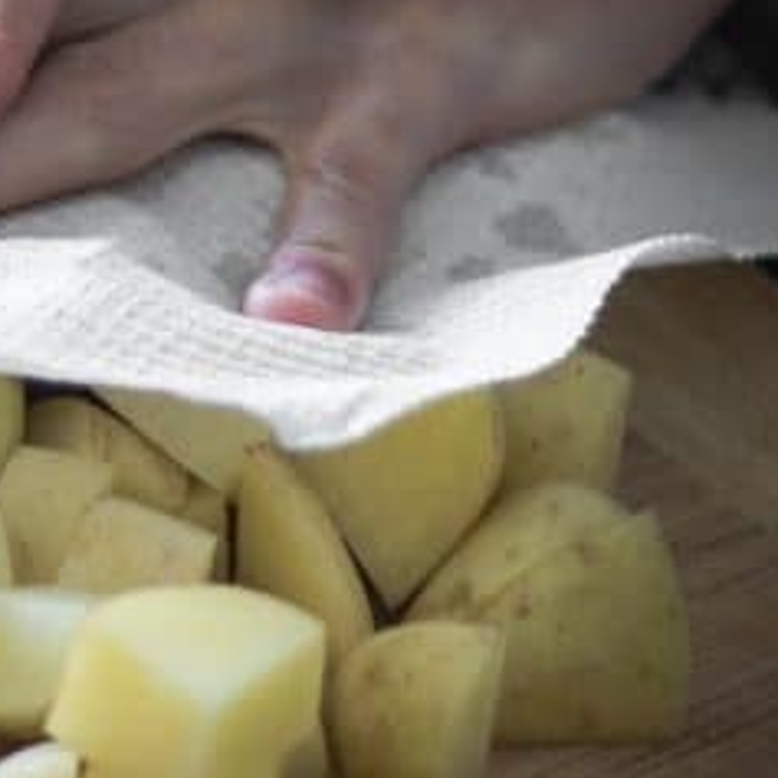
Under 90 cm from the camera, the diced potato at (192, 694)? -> Yes
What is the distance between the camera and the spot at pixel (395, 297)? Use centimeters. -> 63.5
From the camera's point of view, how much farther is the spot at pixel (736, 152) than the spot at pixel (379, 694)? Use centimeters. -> 9.1
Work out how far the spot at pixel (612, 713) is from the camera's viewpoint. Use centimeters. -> 58.3
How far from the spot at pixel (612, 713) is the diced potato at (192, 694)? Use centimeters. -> 5.9
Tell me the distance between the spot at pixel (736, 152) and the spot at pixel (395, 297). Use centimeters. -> 6.1
